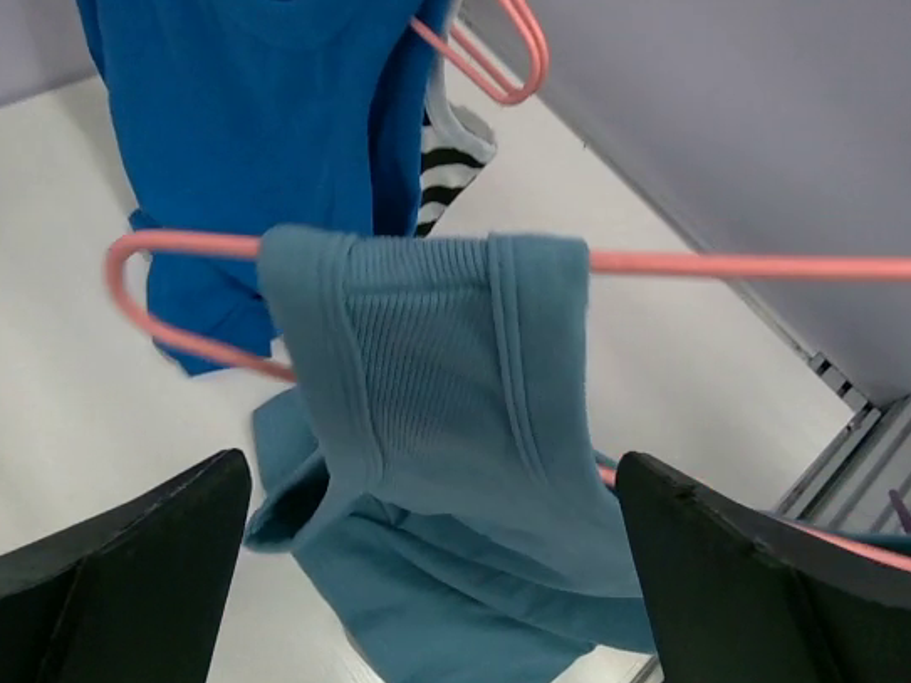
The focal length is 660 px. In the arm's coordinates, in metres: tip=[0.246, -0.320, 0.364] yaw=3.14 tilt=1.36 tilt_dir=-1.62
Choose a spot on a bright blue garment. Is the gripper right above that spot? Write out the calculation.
Bright blue garment: pixel (267, 96)
Going straight down, the gripper lands at: (323, 647)
Gap right in the image ≈ -0.076 m
Gap up in the image ≈ 0.279 m
Image right, in the arm's axes = (cos(yaw), sin(yaw)) = (cos(3.14), sin(3.14)) = (-1.000, 0.002)
Image up, in the arm's axes = (-sin(yaw), cos(yaw)) = (-0.002, -1.000)
Move = gap right · image right + gap up · image up = -0.076 · (-1.000, 0.002) + 0.279 · (-0.002, -1.000) = (0.075, -0.279) m
Target = tip + move = (0.246, -0.320) + (0.075, -0.279) = (0.321, -0.599) m
Length of the move = √(0.075² + (-0.279)²) = 0.289 m
Lined up (within 0.02 m)? 0.289 ≥ 0.02, so no
